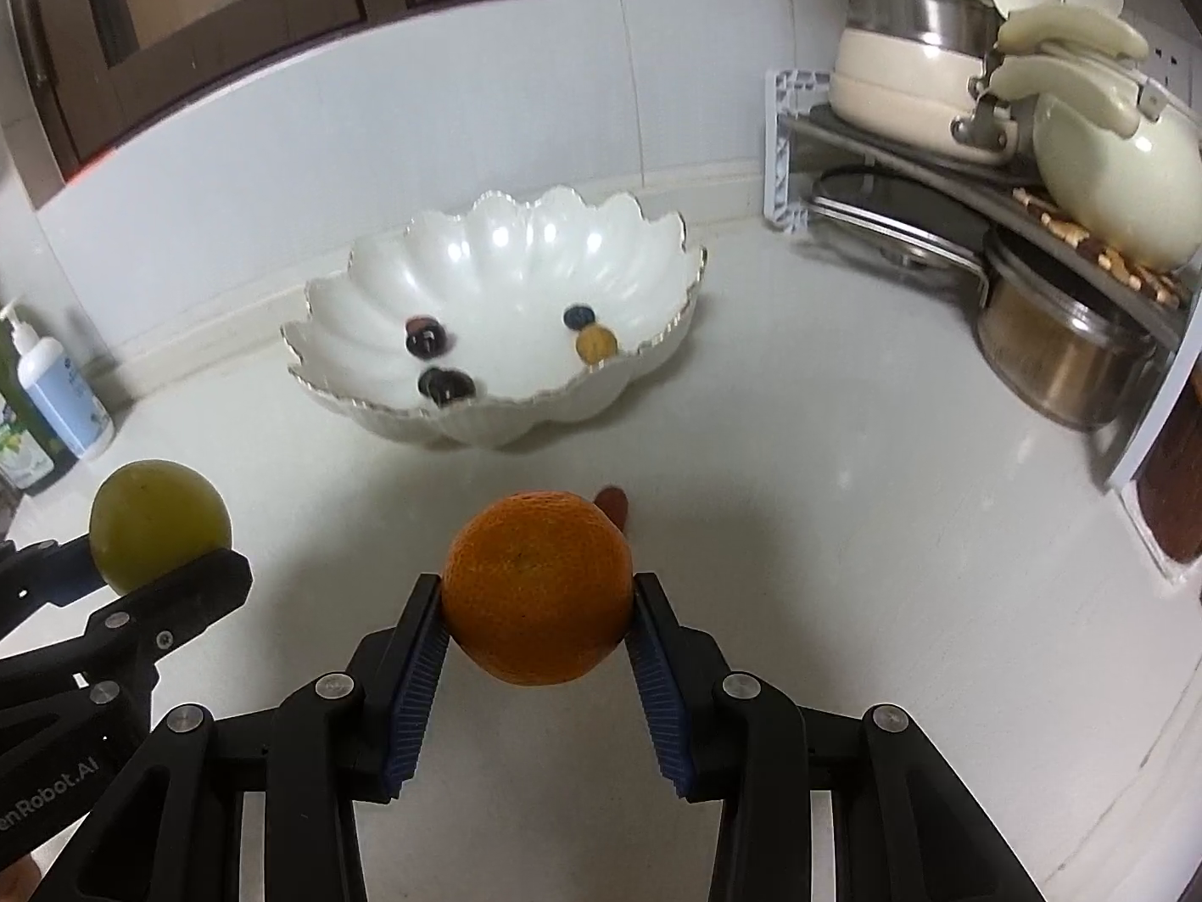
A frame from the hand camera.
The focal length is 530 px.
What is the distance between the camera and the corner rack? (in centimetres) 34.6
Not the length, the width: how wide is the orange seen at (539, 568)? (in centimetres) 4.0
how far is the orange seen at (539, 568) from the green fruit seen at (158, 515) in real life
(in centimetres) 10.6
